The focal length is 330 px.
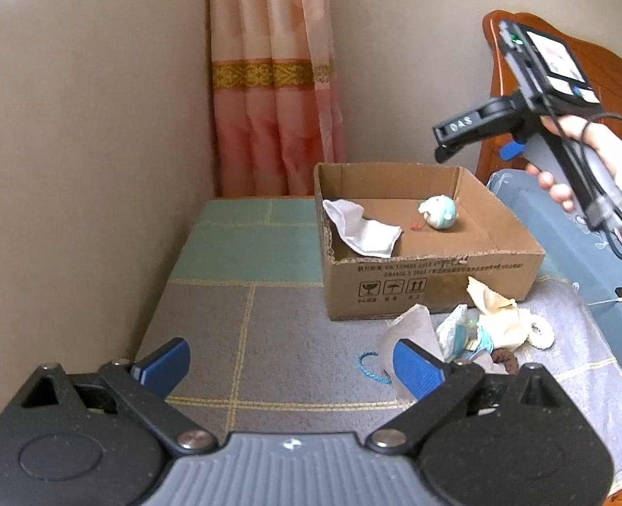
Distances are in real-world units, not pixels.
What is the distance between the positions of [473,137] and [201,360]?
336 millimetres

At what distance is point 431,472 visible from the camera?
4.7cm

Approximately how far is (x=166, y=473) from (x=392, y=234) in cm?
40.1

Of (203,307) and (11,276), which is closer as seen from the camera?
(11,276)

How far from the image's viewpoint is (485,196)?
44.1 cm

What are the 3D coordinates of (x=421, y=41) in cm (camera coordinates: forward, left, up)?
(95.6, -40.6, 75.6)

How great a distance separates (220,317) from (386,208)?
12.06 inches

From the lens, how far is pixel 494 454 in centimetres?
4.9

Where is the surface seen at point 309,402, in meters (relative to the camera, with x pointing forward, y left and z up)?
(0.262, 0.001, -0.127)

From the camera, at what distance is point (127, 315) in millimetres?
304

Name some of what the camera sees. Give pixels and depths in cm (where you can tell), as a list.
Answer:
- open cardboard box (428, 272): 30.6 cm
- beige cloth (494, 310): 31.2 cm
- blue cord (375, 377)
- white cloth (361, 230): 43.0 cm
- pink curtain (274, 99): 69.5 cm
- white crochet ring (541, 332)

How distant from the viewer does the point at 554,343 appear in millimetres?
300

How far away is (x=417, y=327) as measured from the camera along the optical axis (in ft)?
0.896

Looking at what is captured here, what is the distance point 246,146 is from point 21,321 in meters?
0.662

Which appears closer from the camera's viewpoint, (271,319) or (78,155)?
(78,155)

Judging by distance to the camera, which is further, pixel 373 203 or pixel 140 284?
pixel 373 203

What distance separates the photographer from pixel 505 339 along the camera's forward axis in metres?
0.284

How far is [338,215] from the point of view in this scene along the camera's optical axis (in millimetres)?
379
